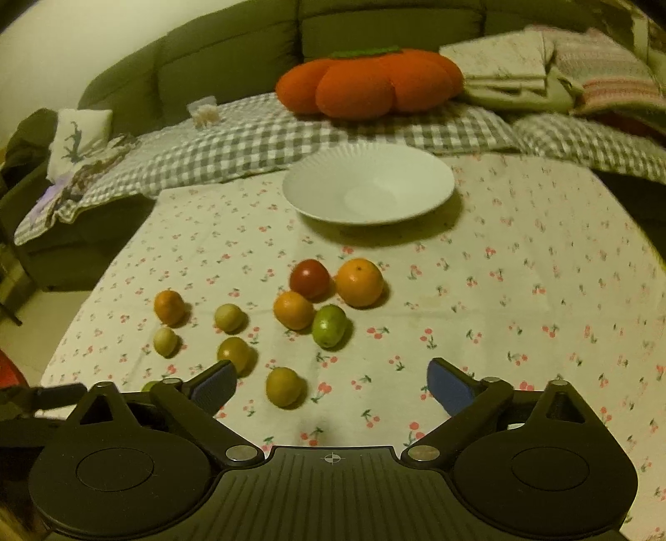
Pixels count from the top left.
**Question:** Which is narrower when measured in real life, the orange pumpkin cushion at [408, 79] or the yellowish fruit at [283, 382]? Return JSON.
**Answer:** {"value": "yellowish fruit"}

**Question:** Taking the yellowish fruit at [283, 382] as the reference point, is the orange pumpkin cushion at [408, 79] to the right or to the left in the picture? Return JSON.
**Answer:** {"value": "right"}

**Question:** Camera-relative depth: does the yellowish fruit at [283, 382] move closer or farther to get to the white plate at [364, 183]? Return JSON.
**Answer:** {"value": "farther"}

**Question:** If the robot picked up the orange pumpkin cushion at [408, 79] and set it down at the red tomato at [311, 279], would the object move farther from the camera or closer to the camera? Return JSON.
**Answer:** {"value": "closer"}

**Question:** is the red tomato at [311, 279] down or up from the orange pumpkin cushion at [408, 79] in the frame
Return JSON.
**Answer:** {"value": "down"}

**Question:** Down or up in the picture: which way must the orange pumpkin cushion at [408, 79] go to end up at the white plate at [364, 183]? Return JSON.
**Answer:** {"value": "down"}

